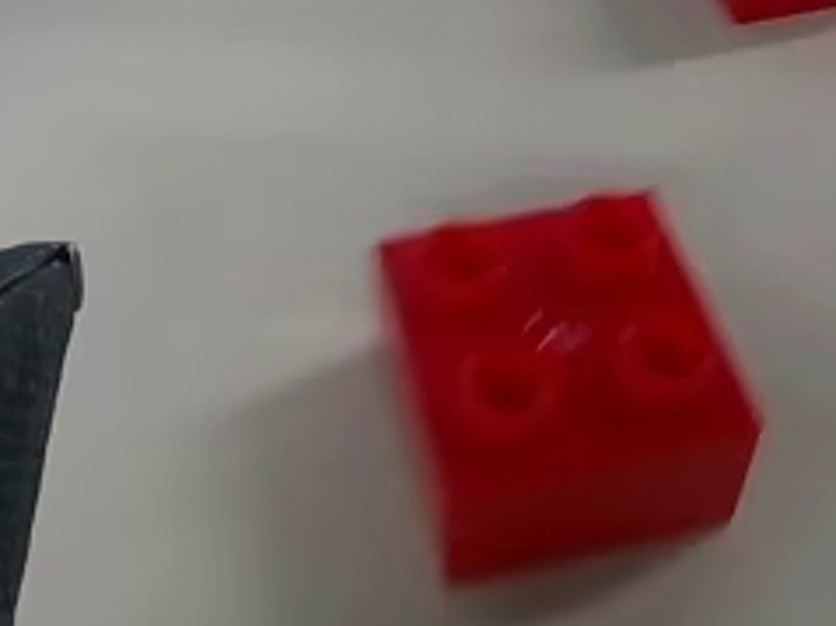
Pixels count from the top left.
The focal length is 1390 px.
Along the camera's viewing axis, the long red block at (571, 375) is 14 centimetres out.
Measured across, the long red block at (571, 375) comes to 3 centimetres.
